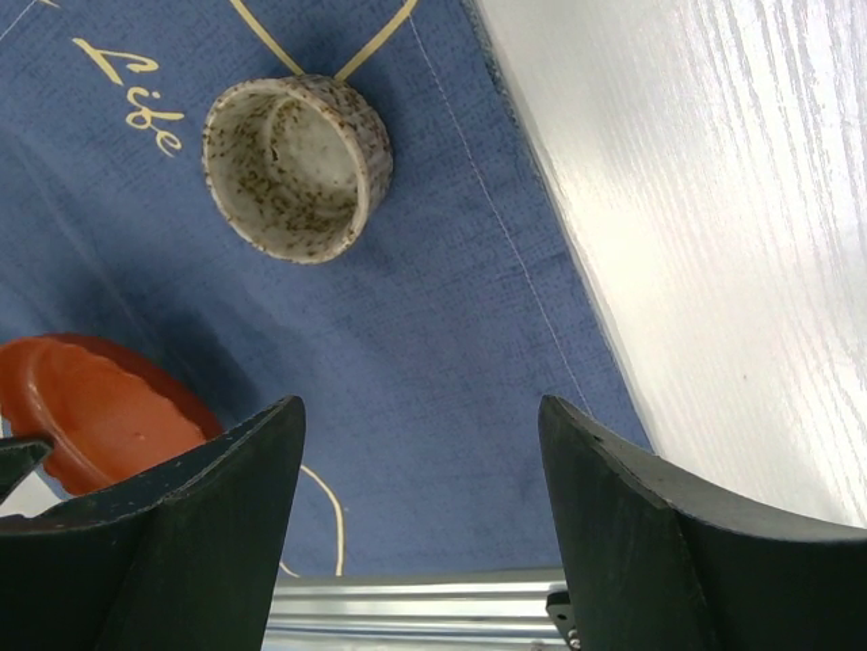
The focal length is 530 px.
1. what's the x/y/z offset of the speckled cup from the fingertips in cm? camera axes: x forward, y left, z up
(8.7, 5.7, 9.7)
